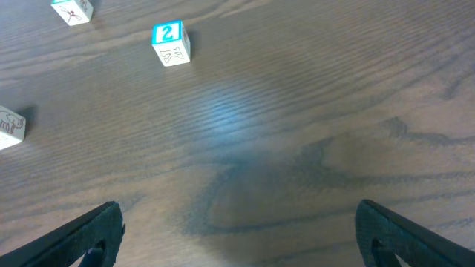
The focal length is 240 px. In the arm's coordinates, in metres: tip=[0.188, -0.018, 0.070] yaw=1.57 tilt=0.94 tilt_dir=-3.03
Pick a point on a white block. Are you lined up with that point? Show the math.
White block: at (12, 121)
Spot straight below the gripper: (253, 239)
Offset right in the image: about -0.228 m
Offset up in the image: about 0.104 m
Image right, in the arm's axes = (cos(yaw), sin(yaw)) = (cos(1.57), sin(1.57)) = (0.001, 1.000)
Image up, in the arm's axes = (-sin(yaw), cos(yaw)) = (-1.000, 0.001)
Move = offset right * image right + offset up * image up = -0.228 * (0.001, 1.000) + 0.104 * (-1.000, 0.001) = (-0.104, -0.228) m
New position = tip + move = (0.188, -0.018) + (-0.104, -0.228) = (0.084, -0.246) m
Distance to move = sqrt((-0.104)^2 + (-0.228)^2) = 0.251 m
Lined up (within 0.02 m)? 0.251 >= 0.02, so no
